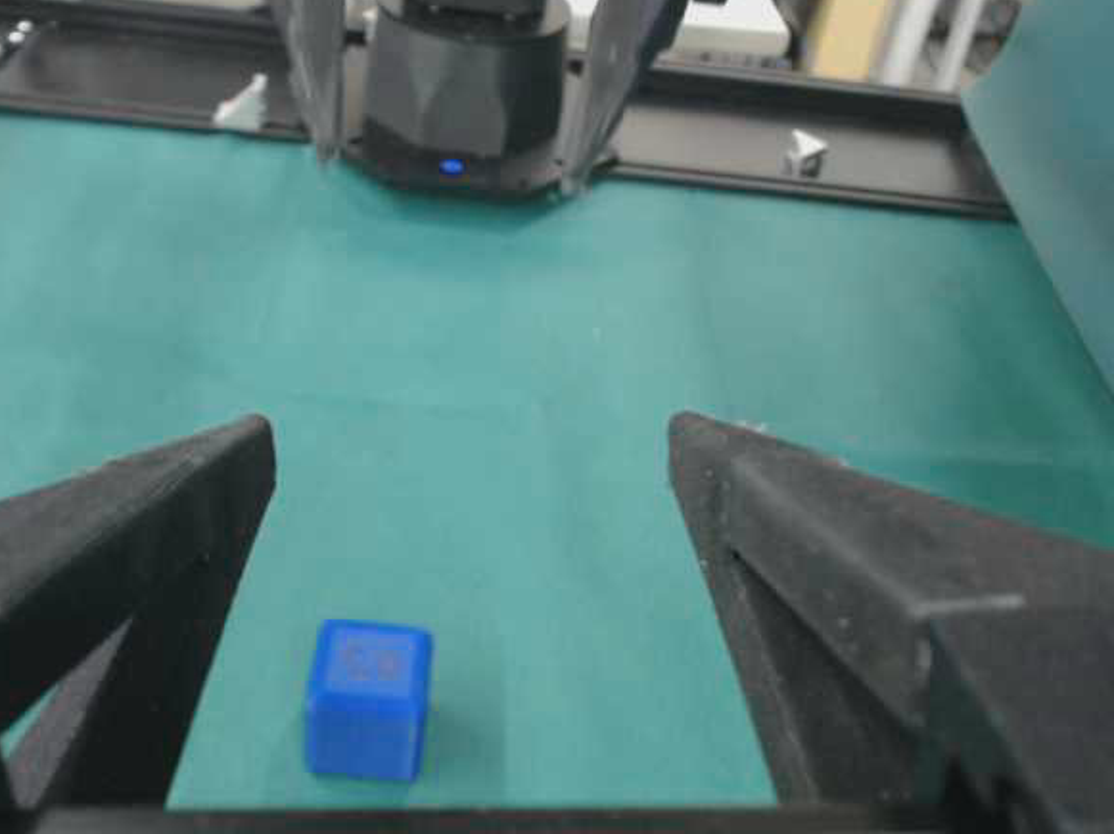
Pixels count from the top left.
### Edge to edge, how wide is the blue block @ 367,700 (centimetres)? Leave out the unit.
3.8

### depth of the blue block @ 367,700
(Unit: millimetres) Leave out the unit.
400

